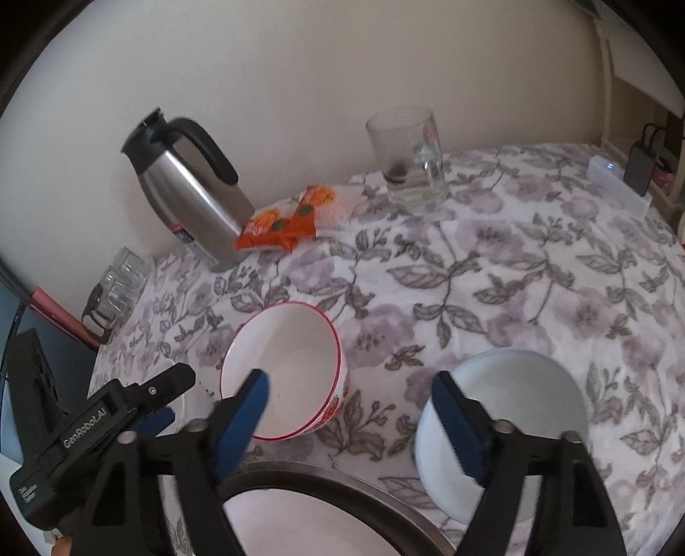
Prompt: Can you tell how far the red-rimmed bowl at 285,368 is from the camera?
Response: 25.8 cm.

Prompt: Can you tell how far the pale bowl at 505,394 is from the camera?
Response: 14.9 cm.

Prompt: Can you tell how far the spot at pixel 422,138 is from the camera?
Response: 22.8 cm.

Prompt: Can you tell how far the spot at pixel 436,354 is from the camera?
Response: 21.1 cm.

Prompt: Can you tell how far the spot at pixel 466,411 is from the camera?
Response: 7.8 cm.

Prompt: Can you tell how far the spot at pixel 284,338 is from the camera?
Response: 24.6 cm.

